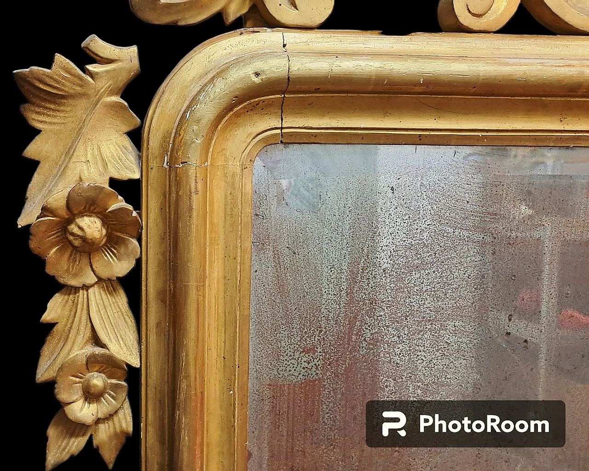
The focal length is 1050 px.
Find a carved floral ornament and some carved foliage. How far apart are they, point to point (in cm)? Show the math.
Carved floral ornament: pixel (85, 242), depth ≈ 81.8 cm
Carved foliage: pixel (79, 122), depth ≈ 82.4 cm
Offset across the image ≈ 9.5 cm
Depth offset = 82.4 - 81.8 = 0.6 cm
Total distance = √(offset across the image² + depth offset²) = √(9.5² + 0.6²) = 9.5 cm
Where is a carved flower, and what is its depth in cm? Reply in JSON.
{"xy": [86, 235], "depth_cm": 81.3}
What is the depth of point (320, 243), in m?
0.847
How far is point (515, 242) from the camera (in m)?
0.857
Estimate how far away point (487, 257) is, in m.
0.857
